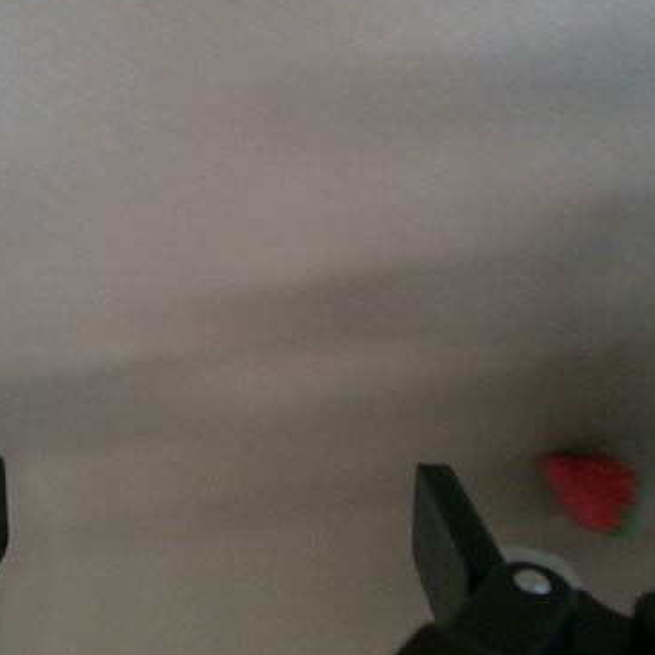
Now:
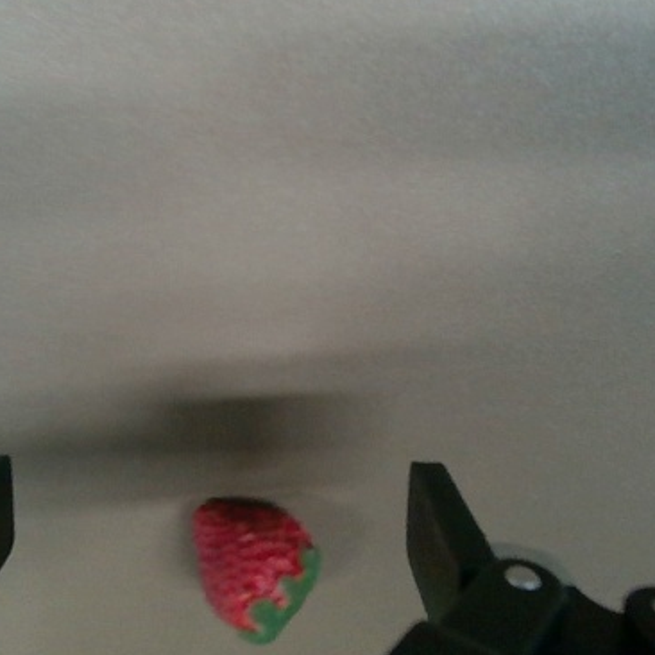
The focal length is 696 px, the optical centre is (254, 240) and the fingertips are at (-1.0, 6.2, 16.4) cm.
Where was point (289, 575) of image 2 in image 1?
[634, 494]
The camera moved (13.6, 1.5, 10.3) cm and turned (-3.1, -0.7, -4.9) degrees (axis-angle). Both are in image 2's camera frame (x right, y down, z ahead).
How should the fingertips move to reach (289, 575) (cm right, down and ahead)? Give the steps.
Same point in image 1: (634, 494)
Lens distortion: small
Corrected for the turn = (634, 494) rotated by (3.1, 0.7, 4.9) degrees = (616, 485)
Parallax in x = 616 - 289 = 327 px
Pixels from centre = 616 - 254 = 362 px
Depth = (focal length * move right - pixels from centre * move ahead) / parallax = (696 * 13.6 - 362 * 10.3) / 327 = (9465.6 - 3728.6) / 327 = 5737 / 327 = 17.5 cm
Right of the camera = (x - centre x) * depth / focal length = (289 - 254) * 17.5 / 696 = 0.9 cm
Down from the camera = (y - centre y) * depth / focal length = (575 - 240) * 17.5 / 696 = 8.4 cm
Offset = (right, down, depth) - fingertips = (0.9, 8.4, 17.5) - (-1.0, 6.2, 16.4) = (1.9, 2.2, 1.1) cm
Is that point where the fingertips would close? no
